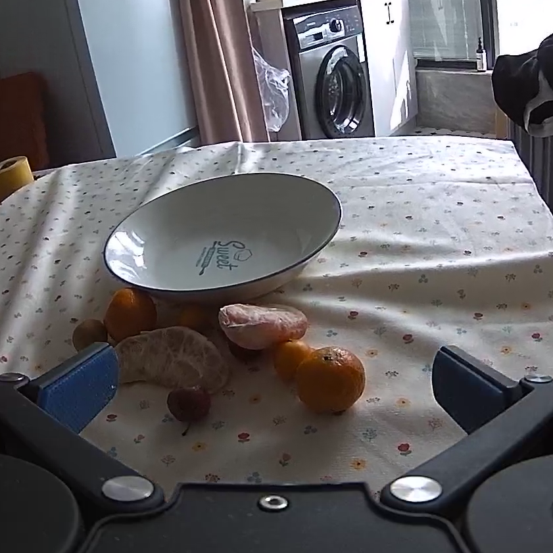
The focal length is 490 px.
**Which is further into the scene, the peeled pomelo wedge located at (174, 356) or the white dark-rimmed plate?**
white dark-rimmed plate

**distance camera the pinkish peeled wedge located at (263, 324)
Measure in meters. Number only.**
0.28

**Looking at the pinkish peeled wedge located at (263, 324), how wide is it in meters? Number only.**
0.03

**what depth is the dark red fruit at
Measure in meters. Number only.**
0.26

